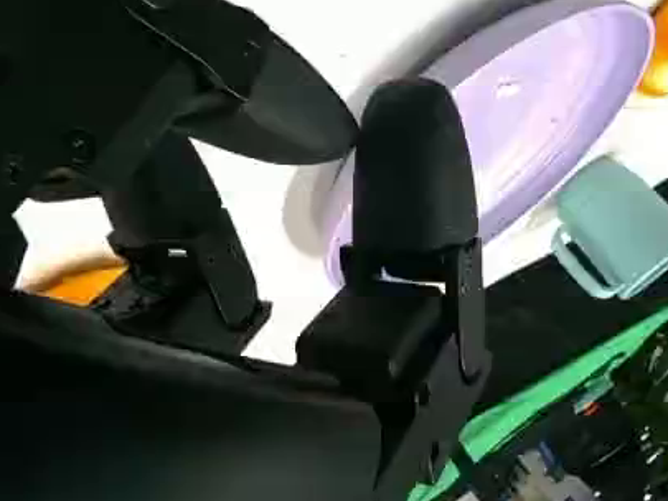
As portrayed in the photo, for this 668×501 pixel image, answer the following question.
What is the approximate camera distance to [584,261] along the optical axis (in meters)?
0.51

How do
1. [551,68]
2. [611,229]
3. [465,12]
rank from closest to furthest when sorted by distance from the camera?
[465,12], [551,68], [611,229]

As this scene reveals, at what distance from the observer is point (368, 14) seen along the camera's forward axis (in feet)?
0.72

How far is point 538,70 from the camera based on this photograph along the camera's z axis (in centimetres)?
30.6

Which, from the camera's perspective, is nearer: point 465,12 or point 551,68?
point 465,12

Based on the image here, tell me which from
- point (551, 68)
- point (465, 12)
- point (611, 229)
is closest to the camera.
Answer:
point (465, 12)

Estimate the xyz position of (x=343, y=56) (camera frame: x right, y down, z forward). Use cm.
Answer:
(0.4, -6.9, 23.0)

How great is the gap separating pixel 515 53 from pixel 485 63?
0.05m

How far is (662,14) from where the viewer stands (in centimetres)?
33.4

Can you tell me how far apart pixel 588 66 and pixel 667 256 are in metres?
0.19

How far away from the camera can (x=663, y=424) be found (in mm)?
3749

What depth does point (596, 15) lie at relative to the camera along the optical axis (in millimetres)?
259

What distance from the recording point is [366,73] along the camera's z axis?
0.801 ft

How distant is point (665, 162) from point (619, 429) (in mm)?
3015

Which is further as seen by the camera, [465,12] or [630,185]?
[630,185]

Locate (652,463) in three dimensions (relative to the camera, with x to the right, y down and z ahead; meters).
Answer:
(1.928, 1.301, 3.747)

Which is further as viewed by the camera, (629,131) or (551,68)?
(629,131)

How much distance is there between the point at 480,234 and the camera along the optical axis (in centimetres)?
39.7

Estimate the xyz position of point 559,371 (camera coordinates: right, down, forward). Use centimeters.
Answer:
(32.0, 17.2, 89.0)

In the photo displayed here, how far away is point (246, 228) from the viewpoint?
278 mm

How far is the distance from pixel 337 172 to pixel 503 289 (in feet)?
2.36

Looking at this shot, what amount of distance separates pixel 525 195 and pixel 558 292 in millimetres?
610

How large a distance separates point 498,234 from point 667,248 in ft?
0.50
